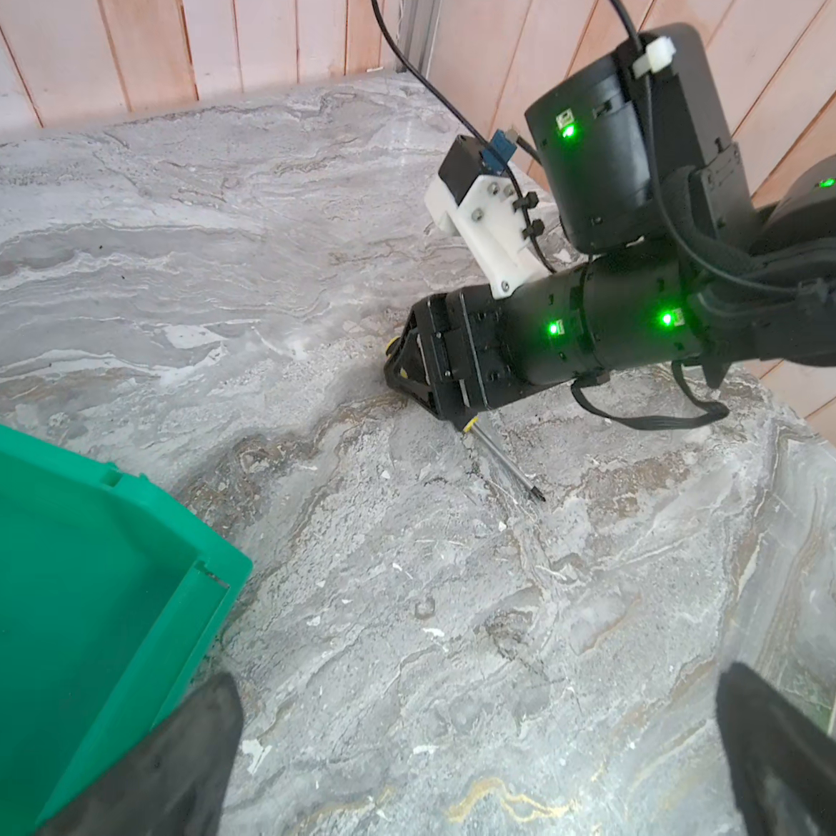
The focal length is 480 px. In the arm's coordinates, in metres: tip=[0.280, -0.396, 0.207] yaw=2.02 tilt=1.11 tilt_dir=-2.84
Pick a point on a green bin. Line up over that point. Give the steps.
Green bin: at (23, 593)
Going straight down, the gripper lands at: (369, 751)
Offset right in the picture ≈ -0.175 m
Offset up in the picture ≈ 0.060 m
Picture right, in the arm's axes = (cos(yaw), sin(yaw)) = (cos(2.02), sin(2.02)) = (-0.434, 0.901)
Picture up, in the arm's axes = (-sin(yaw), cos(yaw)) = (-0.901, -0.434)
Move = offset right × picture right + offset up × picture up = -0.175 × (-0.434, 0.901) + 0.060 × (-0.901, -0.434) = (0.022, -0.184) m
Target = tip + move = (0.280, -0.396) + (0.022, -0.184) = (0.302, -0.580) m
Distance to move = √(0.022² + (-0.184)²) = 0.185 m
Lined up already (within 0.02 m)? 0.185 ≥ 0.02, so no
